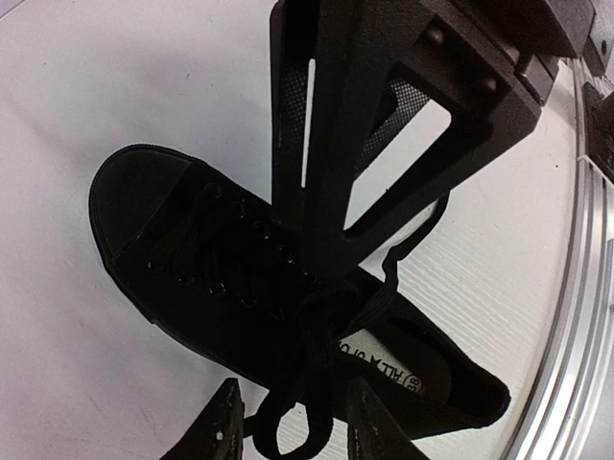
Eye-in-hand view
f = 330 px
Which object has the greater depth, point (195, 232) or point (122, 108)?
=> For point (195, 232) versus point (122, 108), the deeper object is point (122, 108).
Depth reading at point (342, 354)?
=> Point (342, 354) sits 5.6 in from the camera.
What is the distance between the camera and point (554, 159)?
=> By my estimate, point (554, 159) is 11.2 in from the camera.
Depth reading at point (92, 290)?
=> The scene depth at point (92, 290) is 6.8 in.
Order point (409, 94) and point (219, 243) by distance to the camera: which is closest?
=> Between point (409, 94) and point (219, 243), the one closer to the camera is point (409, 94).
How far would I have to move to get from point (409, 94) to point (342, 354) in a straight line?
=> The actual distance between point (409, 94) and point (342, 354) is close to 4.5 in.
